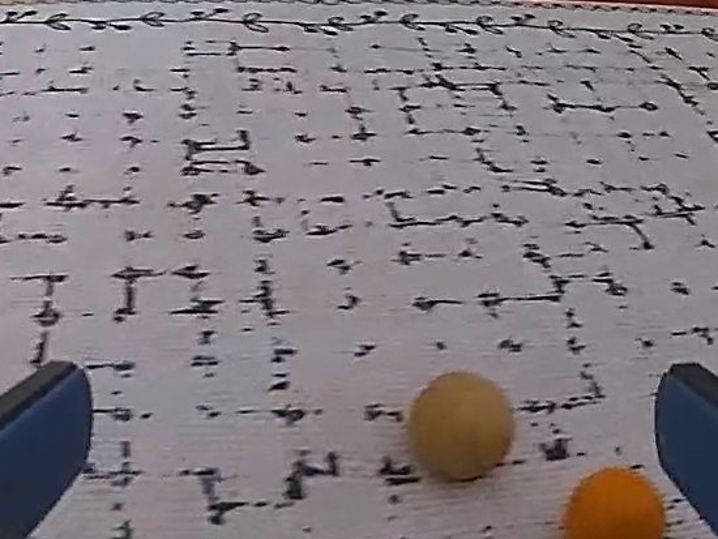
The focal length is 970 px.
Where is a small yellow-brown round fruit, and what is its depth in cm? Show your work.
Location: (462, 424)
Endpoints: (460, 372), (460, 480)
Apparent span = 480 - 372 = 108 px
Physical span: about 2.8 cm
Depth = focal length * physical span / apparent span = 970 * 2.8 / 108 = 25.1 cm
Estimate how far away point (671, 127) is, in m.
0.408
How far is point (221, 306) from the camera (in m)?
0.282
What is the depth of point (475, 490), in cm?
23.6
